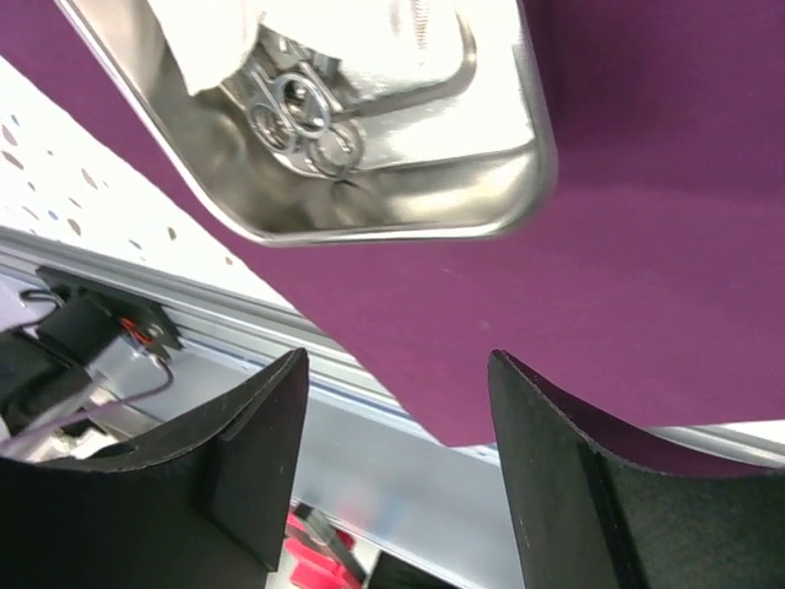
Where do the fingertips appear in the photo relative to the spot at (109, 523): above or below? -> above
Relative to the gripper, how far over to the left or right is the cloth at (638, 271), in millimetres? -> right by 96 millimetres
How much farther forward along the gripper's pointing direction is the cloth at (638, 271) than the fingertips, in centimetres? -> 5.1 centimetres
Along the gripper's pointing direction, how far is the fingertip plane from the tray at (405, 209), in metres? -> 0.096 metres
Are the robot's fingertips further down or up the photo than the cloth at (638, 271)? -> down
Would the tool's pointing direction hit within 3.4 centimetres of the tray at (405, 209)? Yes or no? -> yes
